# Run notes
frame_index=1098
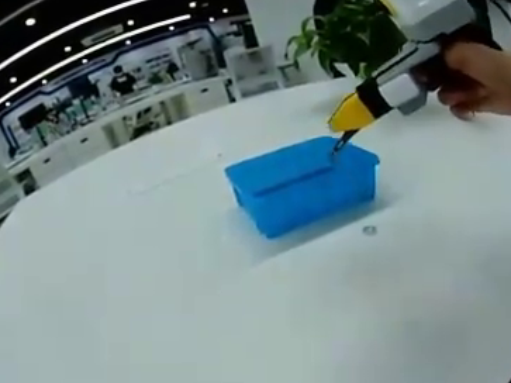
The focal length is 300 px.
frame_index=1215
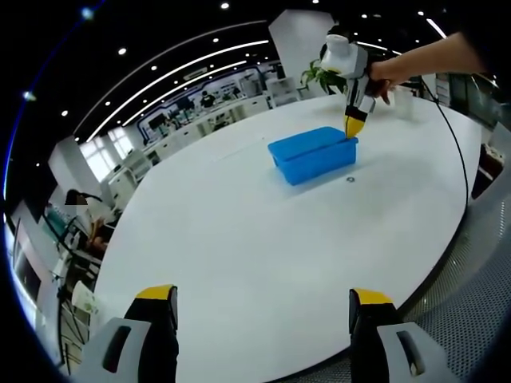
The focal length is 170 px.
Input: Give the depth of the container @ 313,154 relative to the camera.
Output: Approximately 11.2 inches.
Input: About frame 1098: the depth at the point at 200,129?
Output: Approximately 34.8 inches.
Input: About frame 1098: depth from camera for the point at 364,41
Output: Approximately 23.9 inches.
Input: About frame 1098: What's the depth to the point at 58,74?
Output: Approximately 173.8 inches.
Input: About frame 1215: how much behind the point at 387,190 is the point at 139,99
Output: Approximately 126.0 inches.
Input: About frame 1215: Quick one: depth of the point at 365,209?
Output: Approximately 8.8 inches.
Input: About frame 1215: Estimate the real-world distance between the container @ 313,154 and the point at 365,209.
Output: Approximately 5.2 inches.
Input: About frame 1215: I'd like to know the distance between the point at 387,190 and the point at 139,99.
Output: Approximately 251.5 inches.
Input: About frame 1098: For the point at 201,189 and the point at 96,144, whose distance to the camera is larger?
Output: The point at 96,144.
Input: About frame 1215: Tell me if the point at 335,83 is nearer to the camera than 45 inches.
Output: Yep.
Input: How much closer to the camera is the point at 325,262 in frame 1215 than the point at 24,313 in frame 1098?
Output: 4.1 inches.
